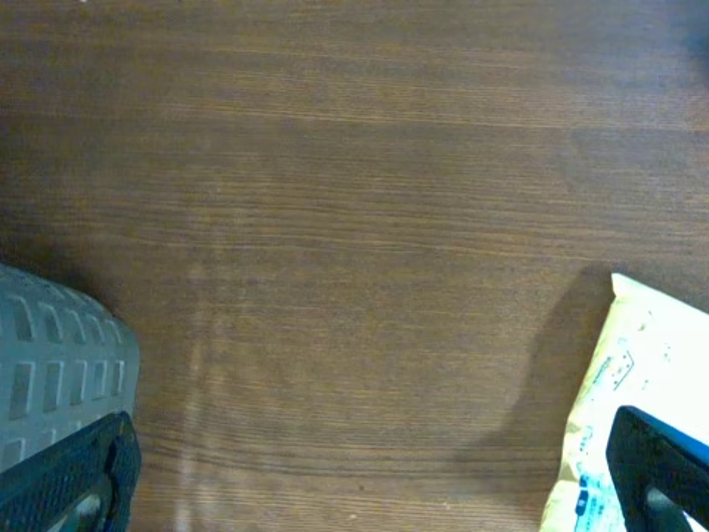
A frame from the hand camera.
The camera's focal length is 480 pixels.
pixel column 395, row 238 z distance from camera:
369 millimetres.
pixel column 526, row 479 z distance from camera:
332 millimetres.
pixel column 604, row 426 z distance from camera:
297 millimetres.
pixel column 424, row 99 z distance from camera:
388 millimetres.
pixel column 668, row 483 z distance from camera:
72 millimetres.
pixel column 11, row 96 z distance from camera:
415 millimetres.
